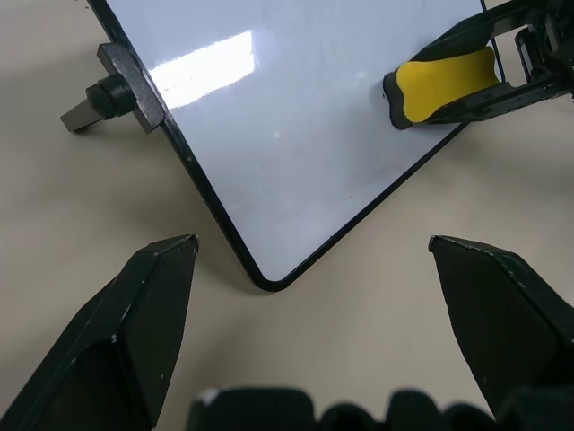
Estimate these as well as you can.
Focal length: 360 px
(1) what is distance of the spot at (317,18) to the camera
[meters] Just the number.
Solution: 0.151
(2) Of the spot at (265,275) and the spot at (387,178), which has the smaller depth?
Solution: spot at (265,275)
(3) Range to the spot at (239,14)? [meters] Just the number.
Solution: 0.128
(4) What's the 3D distance the spot at (317,18) to the spot at (239,14)? [meters] Just the number.
Solution: 0.039
(5) Could you estimate how far the spot at (135,55) is from the camera? [meters] Just the number.
Solution: 0.106
(6) Estimate the distance between the camera and the spot at (326,265). [meters] Just the number.
Solution: 0.162
